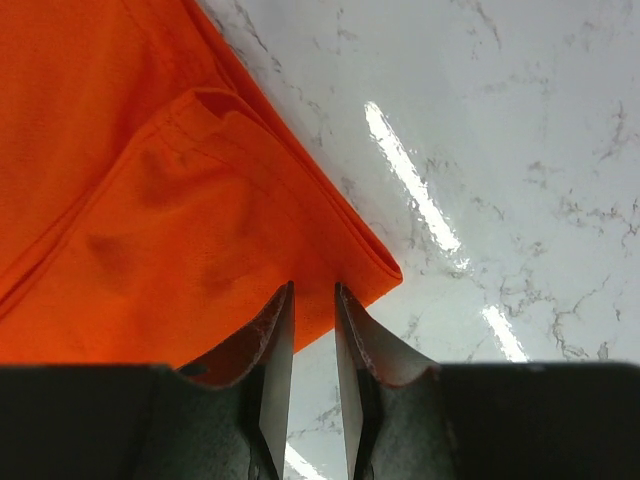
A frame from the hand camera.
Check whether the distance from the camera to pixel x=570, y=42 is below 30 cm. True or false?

true

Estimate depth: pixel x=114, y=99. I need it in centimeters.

approx. 12.7 cm

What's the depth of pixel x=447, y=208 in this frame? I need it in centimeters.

approx. 15.1 cm

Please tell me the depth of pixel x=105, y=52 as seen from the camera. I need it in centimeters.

approx. 12.1 cm

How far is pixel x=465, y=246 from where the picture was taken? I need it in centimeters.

approx. 15.8 cm

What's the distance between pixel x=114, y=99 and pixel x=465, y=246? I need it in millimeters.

approx. 139 mm

